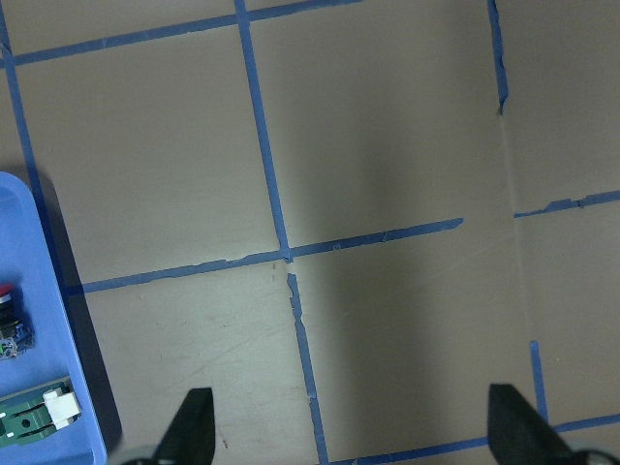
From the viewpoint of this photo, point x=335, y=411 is 484 millimeters away.
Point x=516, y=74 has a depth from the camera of 446 millimeters.
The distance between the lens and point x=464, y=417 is 483 millimeters.
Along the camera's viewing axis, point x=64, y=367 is 477 millimeters out.
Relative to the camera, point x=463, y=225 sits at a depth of 462 millimeters.
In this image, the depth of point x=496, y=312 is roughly 471 millimeters.
